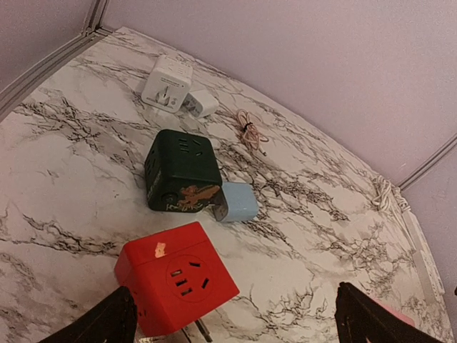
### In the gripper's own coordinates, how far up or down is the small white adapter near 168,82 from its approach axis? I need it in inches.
Up 3.0 in

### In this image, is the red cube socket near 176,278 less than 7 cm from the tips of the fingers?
Yep

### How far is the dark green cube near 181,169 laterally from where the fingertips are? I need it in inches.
Left 1.7 in

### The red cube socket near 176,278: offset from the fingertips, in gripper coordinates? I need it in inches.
Left 1.4 in, down 0.9 in and forward 1.3 in

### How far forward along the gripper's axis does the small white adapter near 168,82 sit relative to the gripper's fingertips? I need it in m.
Roughly 0.249 m

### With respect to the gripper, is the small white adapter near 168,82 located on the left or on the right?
Left

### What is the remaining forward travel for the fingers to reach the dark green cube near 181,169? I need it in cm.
Roughly 11.6 cm

